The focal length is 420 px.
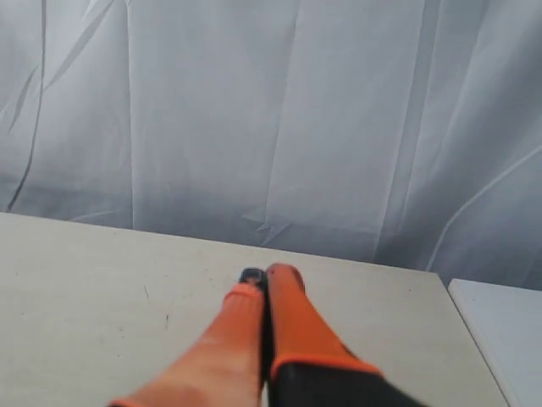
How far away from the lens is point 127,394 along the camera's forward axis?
45.8 cm

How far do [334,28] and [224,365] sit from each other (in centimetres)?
60.4

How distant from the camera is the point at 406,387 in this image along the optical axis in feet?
1.726

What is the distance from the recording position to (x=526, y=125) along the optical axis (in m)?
0.676

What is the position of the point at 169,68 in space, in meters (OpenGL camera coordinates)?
(-0.154, 0.183, -0.644)

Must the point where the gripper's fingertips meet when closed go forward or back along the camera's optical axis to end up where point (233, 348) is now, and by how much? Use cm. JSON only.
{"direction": "back", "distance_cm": 4.5}

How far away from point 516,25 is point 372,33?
20.3cm

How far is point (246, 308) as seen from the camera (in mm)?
90

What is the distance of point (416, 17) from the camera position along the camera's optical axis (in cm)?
59.8

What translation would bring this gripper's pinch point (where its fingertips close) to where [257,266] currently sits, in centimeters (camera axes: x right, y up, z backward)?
(-1.9, -9.7, -55.9)

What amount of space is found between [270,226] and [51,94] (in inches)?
16.97

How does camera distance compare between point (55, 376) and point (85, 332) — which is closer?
point (55, 376)

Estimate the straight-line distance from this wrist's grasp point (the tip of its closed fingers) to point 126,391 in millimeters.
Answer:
420

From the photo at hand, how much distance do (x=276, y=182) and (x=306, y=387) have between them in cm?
67.8

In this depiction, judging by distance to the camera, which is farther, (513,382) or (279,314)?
(513,382)

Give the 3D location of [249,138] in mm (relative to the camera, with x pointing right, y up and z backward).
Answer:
(-35, 81, -699)

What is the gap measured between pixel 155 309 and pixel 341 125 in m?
0.398

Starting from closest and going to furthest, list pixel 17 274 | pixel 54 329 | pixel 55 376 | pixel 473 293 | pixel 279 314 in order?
pixel 279 314, pixel 55 376, pixel 54 329, pixel 17 274, pixel 473 293

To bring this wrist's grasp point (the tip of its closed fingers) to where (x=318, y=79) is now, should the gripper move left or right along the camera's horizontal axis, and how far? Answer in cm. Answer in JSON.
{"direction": "right", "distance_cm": 7.5}

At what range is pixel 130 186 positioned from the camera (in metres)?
0.754

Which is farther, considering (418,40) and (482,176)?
(482,176)

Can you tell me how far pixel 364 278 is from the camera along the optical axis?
0.699 m

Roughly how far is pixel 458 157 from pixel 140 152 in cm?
54.0

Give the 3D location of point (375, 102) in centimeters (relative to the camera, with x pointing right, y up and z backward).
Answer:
(16.6, 13.4, -66.0)

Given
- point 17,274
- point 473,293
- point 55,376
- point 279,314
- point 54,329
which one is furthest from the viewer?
point 473,293

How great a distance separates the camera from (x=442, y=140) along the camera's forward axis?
690mm

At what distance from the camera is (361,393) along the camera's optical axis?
2.42 inches
